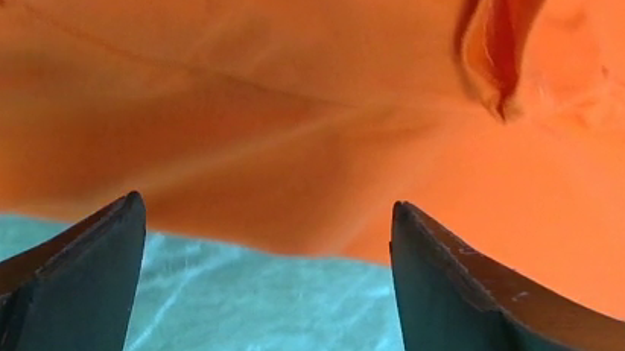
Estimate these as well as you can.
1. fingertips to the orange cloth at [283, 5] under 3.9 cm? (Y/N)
N
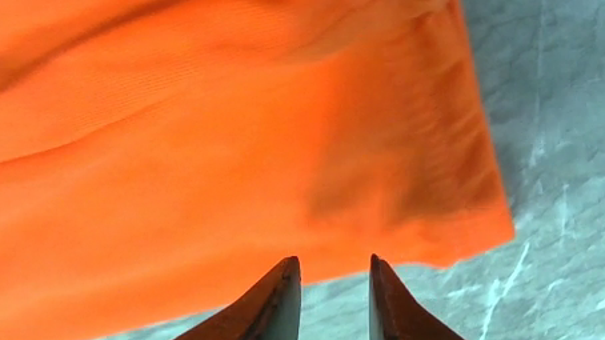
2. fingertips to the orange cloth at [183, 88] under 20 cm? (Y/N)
Y
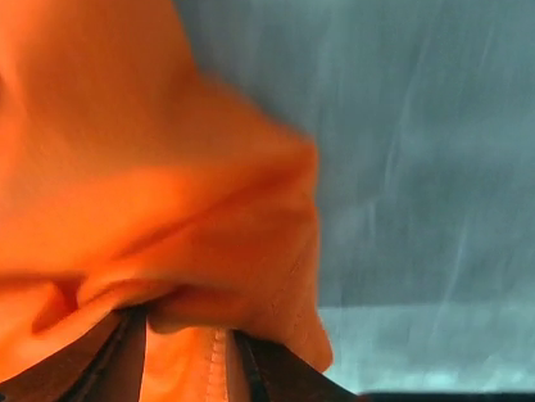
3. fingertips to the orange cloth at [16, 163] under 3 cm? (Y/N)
N
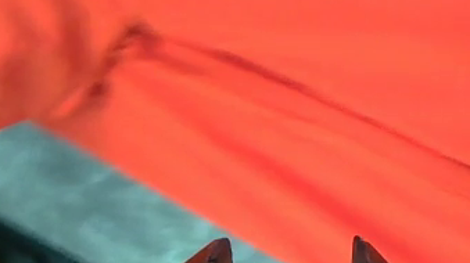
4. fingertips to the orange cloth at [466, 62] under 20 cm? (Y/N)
Y
